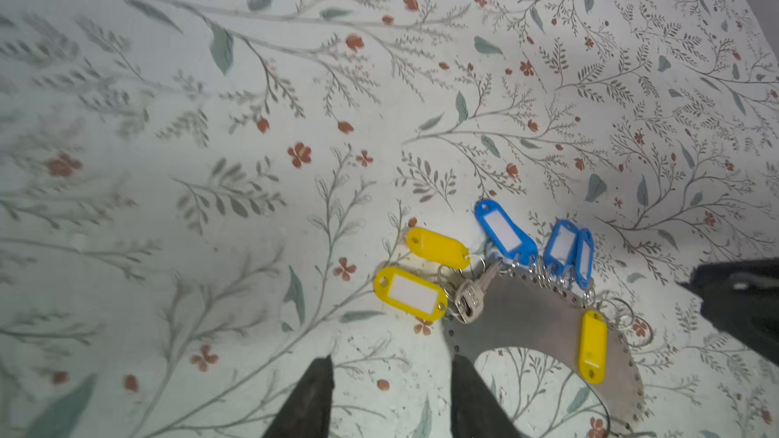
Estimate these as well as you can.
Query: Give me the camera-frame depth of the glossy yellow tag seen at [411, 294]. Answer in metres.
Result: ~0.196 metres
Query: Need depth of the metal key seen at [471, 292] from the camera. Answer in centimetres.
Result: ~20.9 centimetres
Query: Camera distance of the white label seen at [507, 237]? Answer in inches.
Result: ~9.0 inches
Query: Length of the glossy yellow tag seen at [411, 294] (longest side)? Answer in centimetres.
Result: ~4.9 centimetres
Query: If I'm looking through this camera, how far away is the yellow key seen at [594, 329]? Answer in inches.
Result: ~9.2 inches
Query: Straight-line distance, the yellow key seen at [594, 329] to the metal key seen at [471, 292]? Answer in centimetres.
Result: ~11.0 centimetres
